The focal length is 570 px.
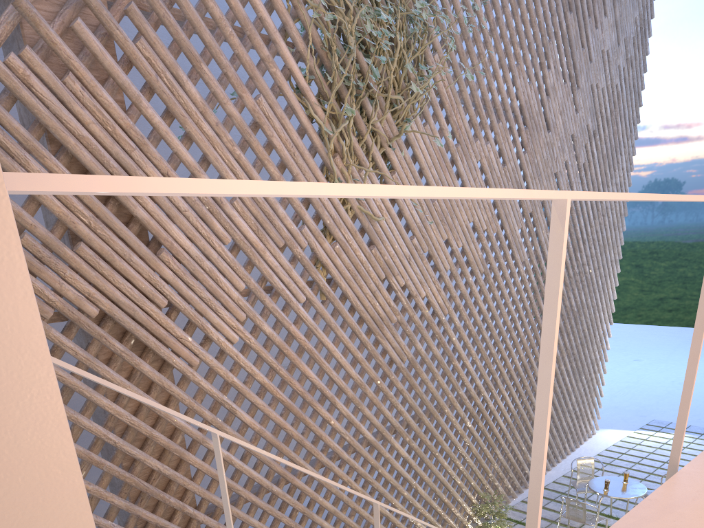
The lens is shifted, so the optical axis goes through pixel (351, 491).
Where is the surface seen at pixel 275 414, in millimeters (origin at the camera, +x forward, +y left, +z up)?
(2177, 295, 295)

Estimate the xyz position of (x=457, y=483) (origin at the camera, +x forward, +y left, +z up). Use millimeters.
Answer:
(3517, -656, 48)

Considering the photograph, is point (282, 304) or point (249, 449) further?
point (282, 304)

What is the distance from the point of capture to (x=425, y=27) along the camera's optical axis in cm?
236

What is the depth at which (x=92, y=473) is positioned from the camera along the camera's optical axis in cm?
323

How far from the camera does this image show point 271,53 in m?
1.88

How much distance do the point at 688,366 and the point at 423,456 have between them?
2.05m

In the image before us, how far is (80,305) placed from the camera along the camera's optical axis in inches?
60.4

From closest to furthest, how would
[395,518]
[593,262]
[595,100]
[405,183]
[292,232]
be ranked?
[292,232]
[405,183]
[395,518]
[595,100]
[593,262]

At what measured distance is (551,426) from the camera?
4.55 m

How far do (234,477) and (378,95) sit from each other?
5.24ft

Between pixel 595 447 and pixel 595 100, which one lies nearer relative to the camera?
pixel 595 100

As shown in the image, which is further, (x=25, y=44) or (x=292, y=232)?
(x=292, y=232)

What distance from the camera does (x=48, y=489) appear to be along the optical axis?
0.21 m

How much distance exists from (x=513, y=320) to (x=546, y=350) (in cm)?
320

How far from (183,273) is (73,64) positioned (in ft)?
1.78

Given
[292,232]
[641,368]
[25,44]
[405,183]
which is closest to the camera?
[25,44]

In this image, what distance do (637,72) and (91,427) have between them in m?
4.95

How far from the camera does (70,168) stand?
1.52m

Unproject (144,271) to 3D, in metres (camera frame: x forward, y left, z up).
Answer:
(1.65, 0.60, 0.64)

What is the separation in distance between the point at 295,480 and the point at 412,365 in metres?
0.94

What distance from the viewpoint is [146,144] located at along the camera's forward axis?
1.57m

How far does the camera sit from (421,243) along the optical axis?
2.66 m
